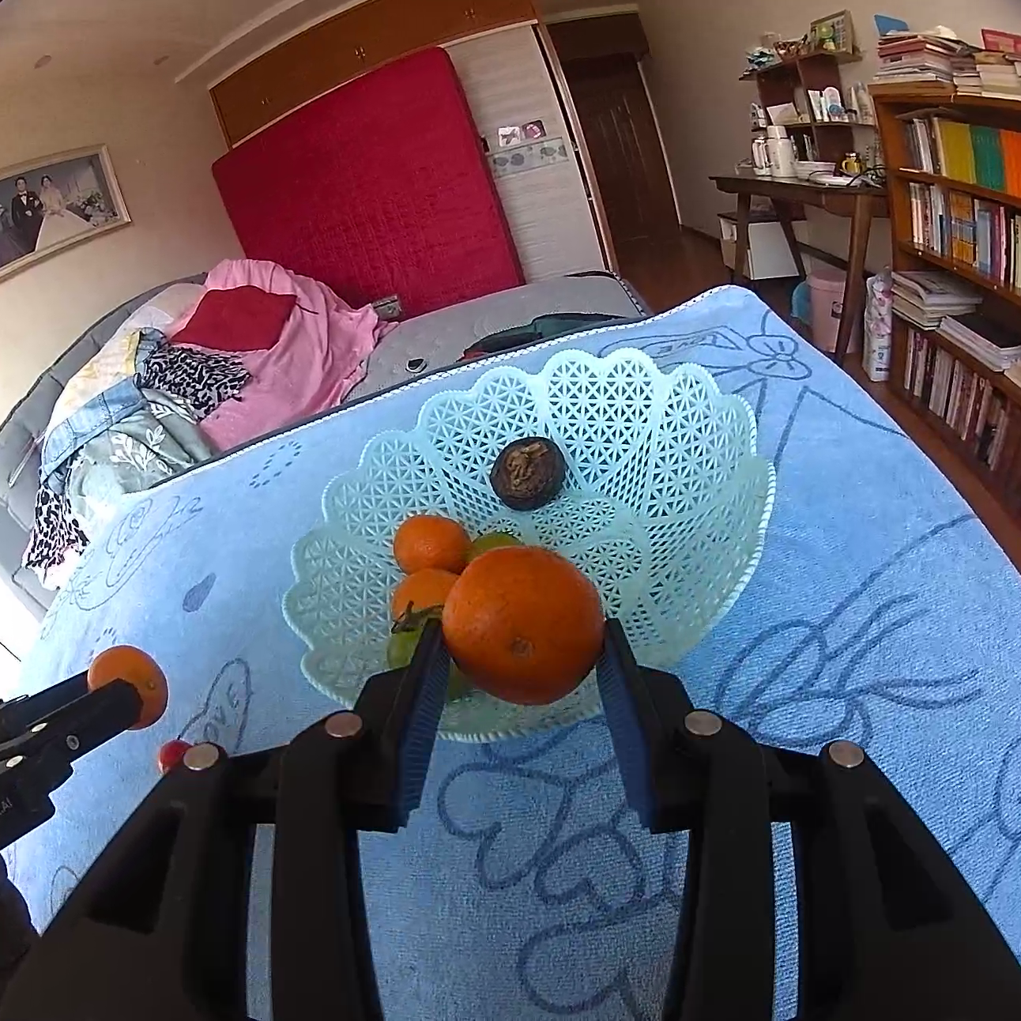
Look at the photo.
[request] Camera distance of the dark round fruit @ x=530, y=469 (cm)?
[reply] 25.3 cm
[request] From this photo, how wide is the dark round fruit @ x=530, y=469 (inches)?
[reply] 1.6 in
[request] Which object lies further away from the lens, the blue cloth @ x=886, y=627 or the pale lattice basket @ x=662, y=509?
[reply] The pale lattice basket
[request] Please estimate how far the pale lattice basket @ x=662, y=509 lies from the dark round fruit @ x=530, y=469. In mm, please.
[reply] 71 mm
